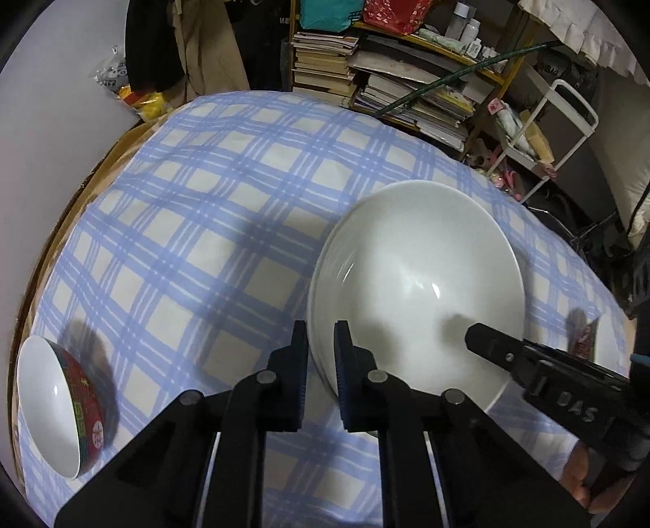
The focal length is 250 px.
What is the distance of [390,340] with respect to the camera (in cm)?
15.1

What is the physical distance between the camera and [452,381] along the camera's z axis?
134 mm

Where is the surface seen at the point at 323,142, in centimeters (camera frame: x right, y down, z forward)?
(0.2, -11.6, 21.9)

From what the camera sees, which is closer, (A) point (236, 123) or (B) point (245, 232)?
(B) point (245, 232)

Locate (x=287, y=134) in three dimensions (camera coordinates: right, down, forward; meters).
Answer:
(-0.034, -0.127, 0.220)

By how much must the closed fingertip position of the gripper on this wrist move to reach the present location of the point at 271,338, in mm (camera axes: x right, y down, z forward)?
(-30, 10, 16)

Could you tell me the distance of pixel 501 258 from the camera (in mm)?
129

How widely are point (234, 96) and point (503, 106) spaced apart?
0.717m

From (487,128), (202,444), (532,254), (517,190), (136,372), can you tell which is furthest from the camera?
(517,190)

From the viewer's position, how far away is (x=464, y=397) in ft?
0.204

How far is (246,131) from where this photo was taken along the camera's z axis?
21.9 centimetres

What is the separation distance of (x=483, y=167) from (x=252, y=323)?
3.011 ft

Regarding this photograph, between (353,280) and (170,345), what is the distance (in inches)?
4.92

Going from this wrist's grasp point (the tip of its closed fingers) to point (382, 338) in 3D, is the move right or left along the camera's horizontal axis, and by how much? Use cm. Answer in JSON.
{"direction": "right", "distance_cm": 3.9}

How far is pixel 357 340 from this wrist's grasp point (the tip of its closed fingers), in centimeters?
2.9

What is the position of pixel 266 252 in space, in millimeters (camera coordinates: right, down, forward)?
(-38, -9, 171)

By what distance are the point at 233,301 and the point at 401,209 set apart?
118 millimetres

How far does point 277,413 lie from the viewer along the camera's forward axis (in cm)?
6.6

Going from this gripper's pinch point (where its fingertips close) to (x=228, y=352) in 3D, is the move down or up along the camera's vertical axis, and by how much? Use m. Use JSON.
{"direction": "down", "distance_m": 0.019}

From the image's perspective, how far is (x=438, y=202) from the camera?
137 mm

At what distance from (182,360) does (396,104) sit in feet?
2.583

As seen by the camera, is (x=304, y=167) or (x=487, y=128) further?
(x=487, y=128)

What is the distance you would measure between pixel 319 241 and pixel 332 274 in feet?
0.176

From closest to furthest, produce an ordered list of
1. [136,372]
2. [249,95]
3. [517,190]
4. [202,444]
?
[202,444], [136,372], [249,95], [517,190]

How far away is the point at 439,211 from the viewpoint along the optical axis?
0.461 feet

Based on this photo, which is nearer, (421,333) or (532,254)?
(421,333)

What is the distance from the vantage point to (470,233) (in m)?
0.139
